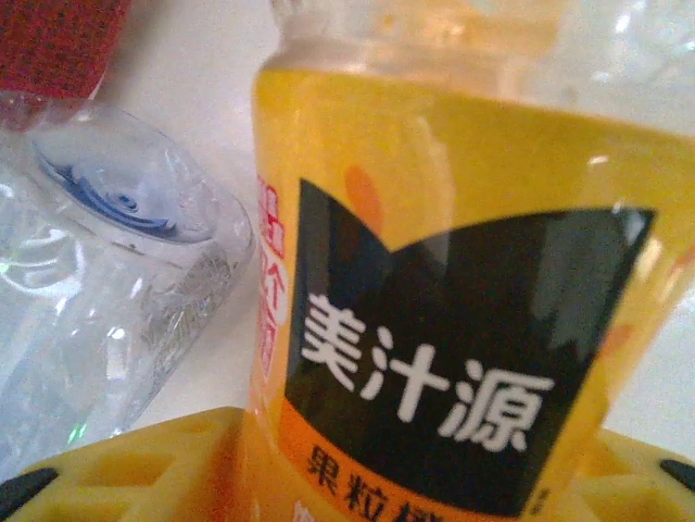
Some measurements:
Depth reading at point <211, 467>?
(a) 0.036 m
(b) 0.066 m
b
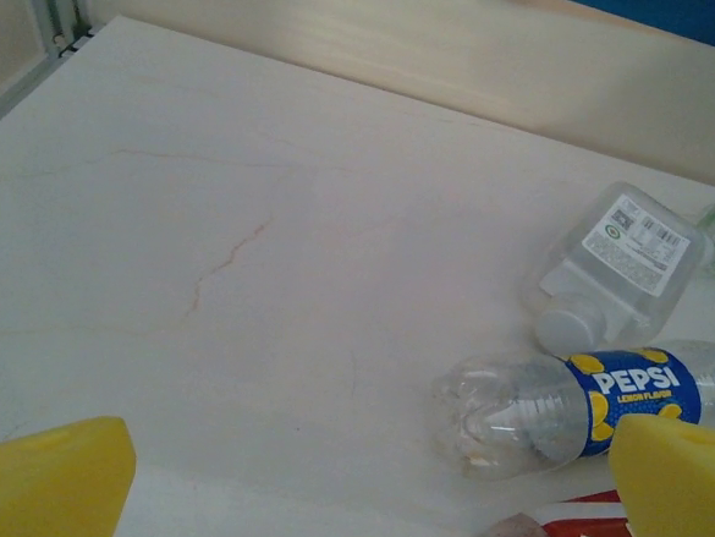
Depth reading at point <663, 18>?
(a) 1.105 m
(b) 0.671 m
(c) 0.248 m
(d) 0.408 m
d
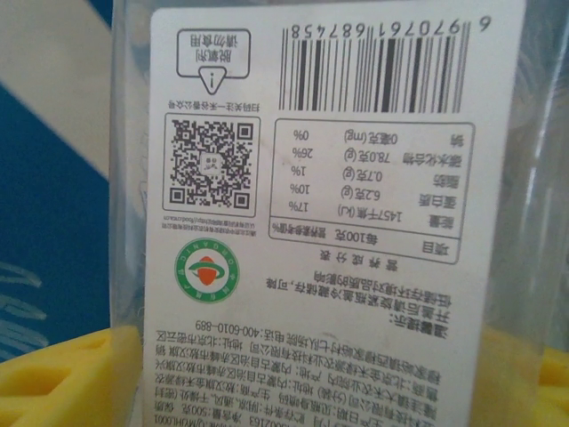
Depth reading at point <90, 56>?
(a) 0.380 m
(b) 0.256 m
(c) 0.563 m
a
